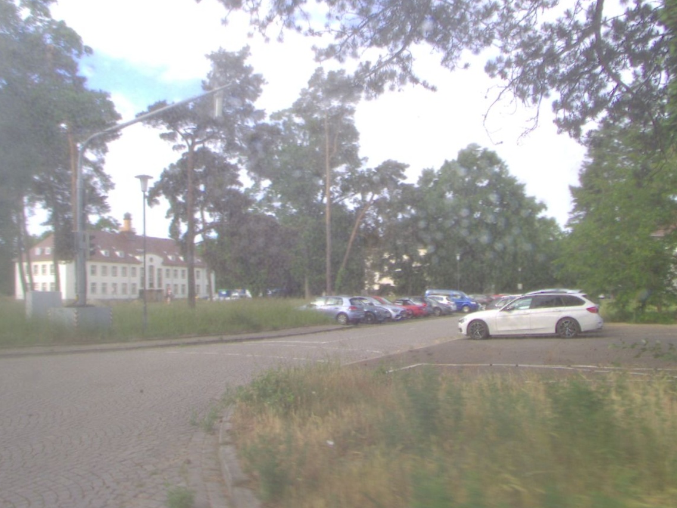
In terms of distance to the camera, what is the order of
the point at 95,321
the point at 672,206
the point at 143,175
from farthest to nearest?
the point at 672,206
the point at 143,175
the point at 95,321

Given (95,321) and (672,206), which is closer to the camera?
(95,321)

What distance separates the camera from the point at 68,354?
49.7 feet

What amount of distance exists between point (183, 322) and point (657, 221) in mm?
19478

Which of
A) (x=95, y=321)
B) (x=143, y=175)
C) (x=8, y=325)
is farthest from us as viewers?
(x=143, y=175)

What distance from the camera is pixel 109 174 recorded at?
185 ft

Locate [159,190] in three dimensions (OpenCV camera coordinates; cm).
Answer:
(-1087, -365, 3536)

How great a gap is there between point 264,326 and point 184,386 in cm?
1440

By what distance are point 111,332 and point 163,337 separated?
1.70 meters

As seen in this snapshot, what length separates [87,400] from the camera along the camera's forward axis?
27.1 ft

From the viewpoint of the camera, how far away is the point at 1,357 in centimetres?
1457

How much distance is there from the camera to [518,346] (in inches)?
645

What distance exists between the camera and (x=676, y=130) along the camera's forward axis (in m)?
6.27

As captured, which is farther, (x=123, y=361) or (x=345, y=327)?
(x=345, y=327)

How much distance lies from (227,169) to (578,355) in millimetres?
25934

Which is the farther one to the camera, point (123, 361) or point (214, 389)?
point (123, 361)

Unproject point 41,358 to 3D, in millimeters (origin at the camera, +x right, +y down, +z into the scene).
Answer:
(-7245, 2453, 13932)

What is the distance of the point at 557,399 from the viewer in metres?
6.59

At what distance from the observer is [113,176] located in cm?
5671

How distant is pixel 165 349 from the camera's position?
1633 cm

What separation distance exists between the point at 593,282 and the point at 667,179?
5.04 metres

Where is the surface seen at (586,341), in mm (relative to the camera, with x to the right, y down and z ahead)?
(7311, 2490, 17401)

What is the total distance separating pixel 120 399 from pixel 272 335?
1358cm
